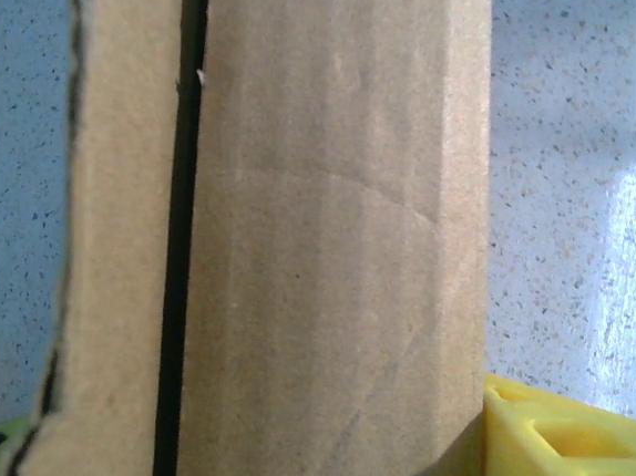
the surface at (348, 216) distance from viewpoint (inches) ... 3
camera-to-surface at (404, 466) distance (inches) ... 3
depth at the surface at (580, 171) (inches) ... 8
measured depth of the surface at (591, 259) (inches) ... 8
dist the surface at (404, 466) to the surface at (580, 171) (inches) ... 8
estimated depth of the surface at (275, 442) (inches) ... 3
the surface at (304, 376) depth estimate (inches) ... 3
